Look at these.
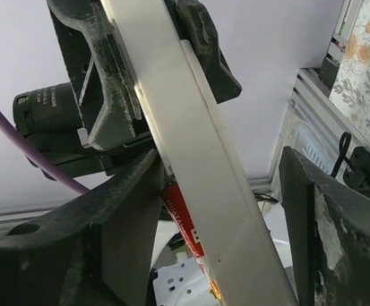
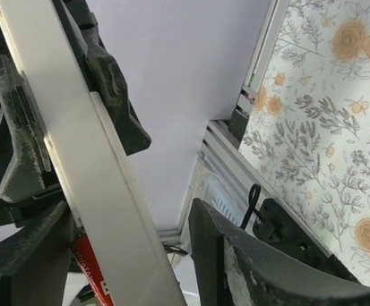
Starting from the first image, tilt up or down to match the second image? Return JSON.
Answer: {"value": "up"}
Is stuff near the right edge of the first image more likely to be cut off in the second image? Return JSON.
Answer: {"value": "no"}
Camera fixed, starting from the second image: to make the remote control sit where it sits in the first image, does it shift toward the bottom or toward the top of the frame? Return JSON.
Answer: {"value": "toward the top"}
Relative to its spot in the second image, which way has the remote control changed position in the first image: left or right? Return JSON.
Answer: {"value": "right"}
